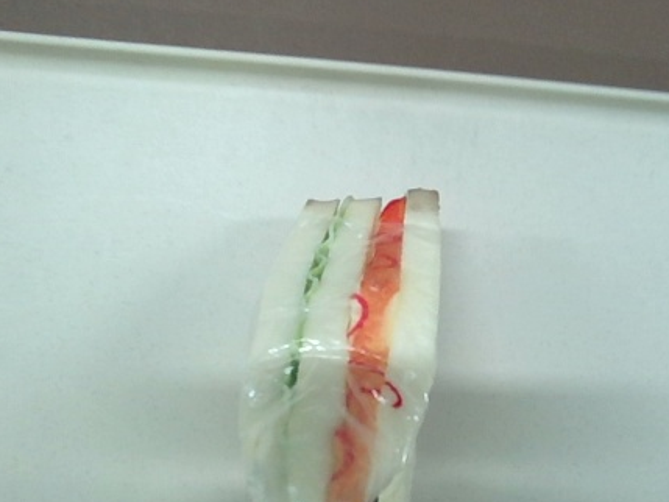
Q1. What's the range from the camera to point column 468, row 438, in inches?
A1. Depth: 9.5 in.

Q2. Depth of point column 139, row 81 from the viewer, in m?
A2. Somewhere near 0.247 m.

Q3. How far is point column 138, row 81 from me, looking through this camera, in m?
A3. Depth: 0.247 m.

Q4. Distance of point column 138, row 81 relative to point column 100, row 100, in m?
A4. Approximately 0.016 m.

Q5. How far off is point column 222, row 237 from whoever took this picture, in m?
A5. 0.245 m.

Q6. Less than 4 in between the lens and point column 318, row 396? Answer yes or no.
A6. No.

